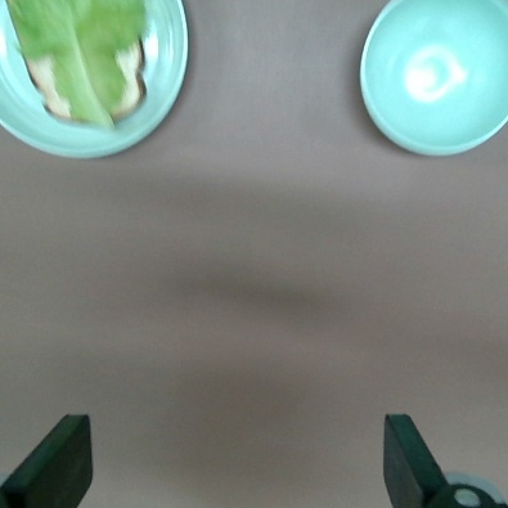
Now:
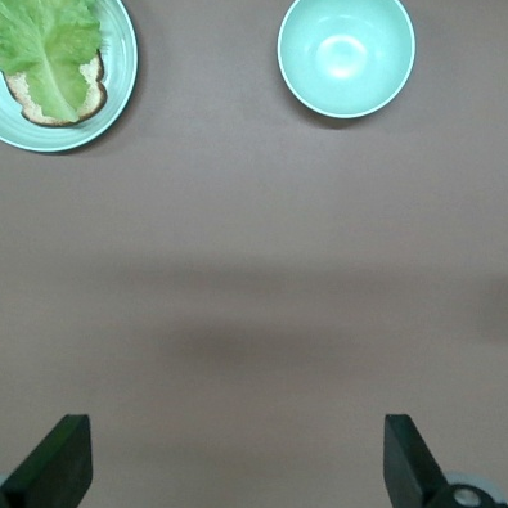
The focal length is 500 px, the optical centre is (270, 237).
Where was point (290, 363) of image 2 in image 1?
[325, 405]
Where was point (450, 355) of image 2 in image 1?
[502, 413]
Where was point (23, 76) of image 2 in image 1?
[48, 63]
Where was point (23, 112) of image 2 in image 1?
[46, 105]
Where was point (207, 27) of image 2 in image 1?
[273, 20]
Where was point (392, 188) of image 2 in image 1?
[467, 229]
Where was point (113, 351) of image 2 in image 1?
[133, 376]
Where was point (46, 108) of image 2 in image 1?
[75, 107]
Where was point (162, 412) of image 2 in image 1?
[182, 442]
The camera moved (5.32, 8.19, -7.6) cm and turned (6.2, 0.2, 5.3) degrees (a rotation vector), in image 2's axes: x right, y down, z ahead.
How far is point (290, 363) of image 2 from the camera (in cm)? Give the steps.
Same point in image 1: (325, 405)
Lens distortion: small
With the camera's turn undone = (325, 405) rotated by (-6.2, -0.2, -5.3) degrees = (344, 461)
Disparity in y = 461 - 363 = 98 px
Pixels from centre = 461 - 237 = 224 px
Depth = (focal length × move down - pixels from centre × move ahead) / disparity = (500 × 8.19 - 224 × (-7.6)) / 98 = (4095 - (-1702.4)) / 98 = 5797.4 / 98 = 59.2 cm
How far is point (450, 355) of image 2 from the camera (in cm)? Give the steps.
Same point in image 1: (502, 413)
Lens distortion: small
With the camera's turn undone = (502, 413) rotated by (-6.2, -0.2, -5.3) degrees = (528, 452)
Disparity in y = 452 - 355 = 97 px
Pixels from centre = 452 - 237 = 215 px
Depth = (focal length × move down - pixels from centre × move ahead) / disparity = (500 × 8.19 - 215 × (-7.6)) / 97 = (4095 - (-1634)) / 97 = 5729 / 97 = 59.1 cm
